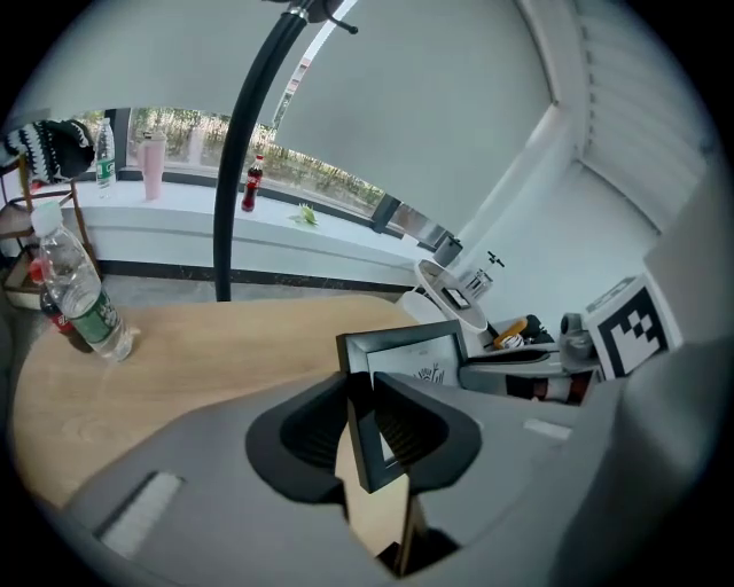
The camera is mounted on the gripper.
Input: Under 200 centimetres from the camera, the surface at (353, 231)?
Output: yes
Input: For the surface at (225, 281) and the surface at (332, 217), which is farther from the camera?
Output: surface at (332, 217)
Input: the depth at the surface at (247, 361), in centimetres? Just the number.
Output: 24.2
